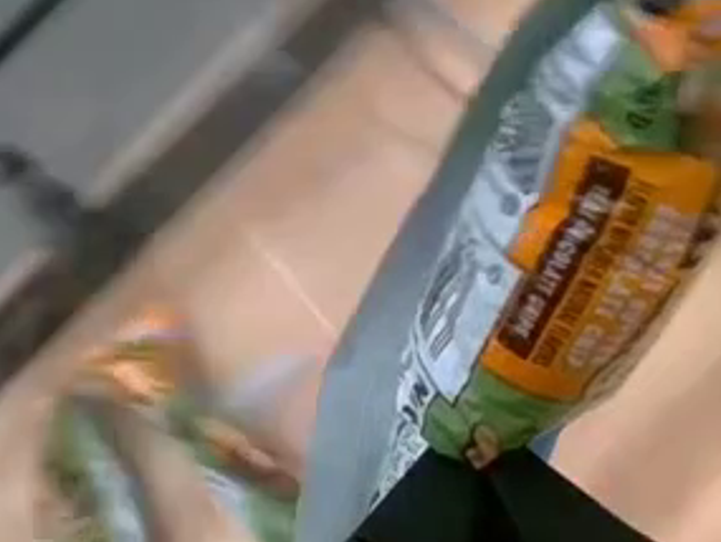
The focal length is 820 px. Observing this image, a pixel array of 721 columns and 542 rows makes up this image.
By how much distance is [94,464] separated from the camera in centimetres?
33.2

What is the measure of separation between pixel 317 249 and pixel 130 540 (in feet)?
0.441

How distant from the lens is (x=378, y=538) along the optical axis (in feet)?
0.240

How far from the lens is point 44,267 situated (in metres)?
0.355

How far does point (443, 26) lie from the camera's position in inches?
13.94

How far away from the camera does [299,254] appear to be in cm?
33.6

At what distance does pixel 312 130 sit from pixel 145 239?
86mm

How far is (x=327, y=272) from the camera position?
0.328 m

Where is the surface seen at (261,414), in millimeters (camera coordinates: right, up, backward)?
(-37, -55, -314)

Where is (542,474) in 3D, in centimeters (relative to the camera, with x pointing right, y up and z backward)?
(2.0, -2.2, -8.8)

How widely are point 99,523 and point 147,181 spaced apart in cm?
14.3

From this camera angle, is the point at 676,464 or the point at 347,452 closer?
the point at 347,452

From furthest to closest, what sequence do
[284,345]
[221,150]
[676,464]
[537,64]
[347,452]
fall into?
[221,150]
[284,345]
[676,464]
[347,452]
[537,64]

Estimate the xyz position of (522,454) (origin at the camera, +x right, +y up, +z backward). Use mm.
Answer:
(19, -21, -94)

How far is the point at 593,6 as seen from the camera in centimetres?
8.0

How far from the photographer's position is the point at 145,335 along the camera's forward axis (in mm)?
348

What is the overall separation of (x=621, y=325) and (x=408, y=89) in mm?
272

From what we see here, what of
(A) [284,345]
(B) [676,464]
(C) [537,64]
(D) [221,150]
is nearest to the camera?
(C) [537,64]

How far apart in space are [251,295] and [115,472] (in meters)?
0.089

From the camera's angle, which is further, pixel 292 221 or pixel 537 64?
pixel 292 221

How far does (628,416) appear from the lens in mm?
266

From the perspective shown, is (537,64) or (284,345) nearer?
(537,64)
